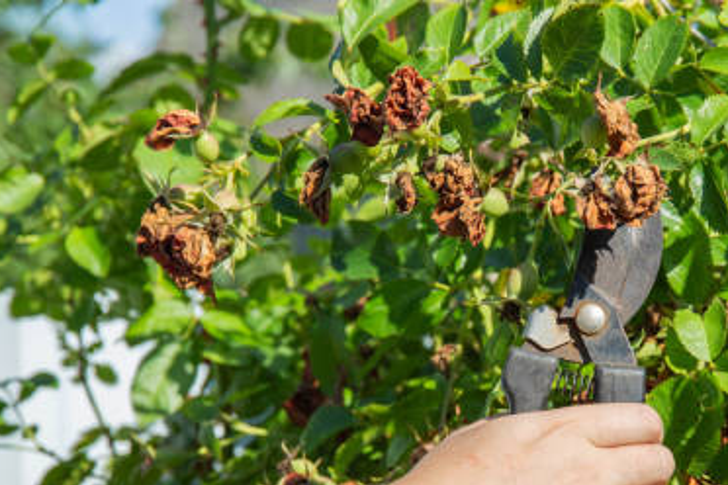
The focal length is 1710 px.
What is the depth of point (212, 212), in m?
0.918
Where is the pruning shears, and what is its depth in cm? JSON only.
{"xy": [591, 343], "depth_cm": 89.2}
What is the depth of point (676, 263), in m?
0.960
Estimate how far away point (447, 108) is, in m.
0.914
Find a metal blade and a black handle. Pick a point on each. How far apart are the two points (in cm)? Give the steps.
Metal blade: pixel (619, 264), depth ~ 89.8 cm
Black handle: pixel (635, 396), depth ~ 88.4 cm
Gap across the image ~ 6.9 cm
Depth gap = 89.8 - 88.4 = 1.4 cm
Distance = sqrt(gap across the image**2 + depth gap**2) = sqrt(6.9**2 + 1.4**2) = 7.0 cm
